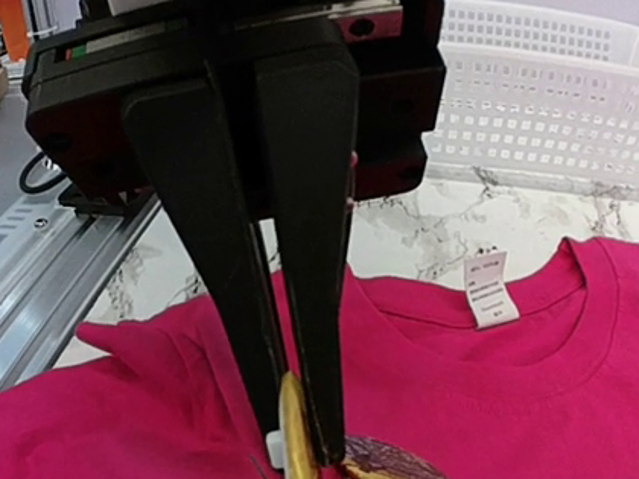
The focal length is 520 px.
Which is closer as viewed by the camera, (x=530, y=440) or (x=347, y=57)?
(x=347, y=57)

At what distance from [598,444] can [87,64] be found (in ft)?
0.758

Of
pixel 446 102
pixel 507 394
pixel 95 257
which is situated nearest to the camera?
pixel 507 394

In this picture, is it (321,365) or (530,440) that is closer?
(321,365)

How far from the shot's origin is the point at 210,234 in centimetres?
9.3

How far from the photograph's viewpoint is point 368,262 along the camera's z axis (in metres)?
0.306

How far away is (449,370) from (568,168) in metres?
0.224

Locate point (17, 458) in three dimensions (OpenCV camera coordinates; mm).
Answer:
(-128, 94, 185)

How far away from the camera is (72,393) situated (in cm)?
21.4

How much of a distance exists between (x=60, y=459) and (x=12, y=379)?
0.066 metres

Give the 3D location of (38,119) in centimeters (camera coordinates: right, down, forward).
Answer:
(-5.9, -2.6, 9.8)

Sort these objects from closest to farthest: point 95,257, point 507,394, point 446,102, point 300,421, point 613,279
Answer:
1. point 300,421
2. point 507,394
3. point 613,279
4. point 95,257
5. point 446,102

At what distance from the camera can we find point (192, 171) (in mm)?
94

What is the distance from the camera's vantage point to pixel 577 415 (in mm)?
206

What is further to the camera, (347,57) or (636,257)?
(636,257)

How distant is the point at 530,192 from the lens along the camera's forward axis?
37.4 cm

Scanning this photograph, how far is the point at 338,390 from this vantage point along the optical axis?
94 millimetres

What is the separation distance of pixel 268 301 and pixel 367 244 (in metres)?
0.228

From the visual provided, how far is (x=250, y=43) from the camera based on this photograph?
0.101m

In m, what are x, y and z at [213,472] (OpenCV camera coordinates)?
(-0.039, 0.088, 0.182)

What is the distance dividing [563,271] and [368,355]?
0.455 feet

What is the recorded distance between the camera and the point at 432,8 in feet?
0.372

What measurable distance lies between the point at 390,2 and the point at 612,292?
230 millimetres
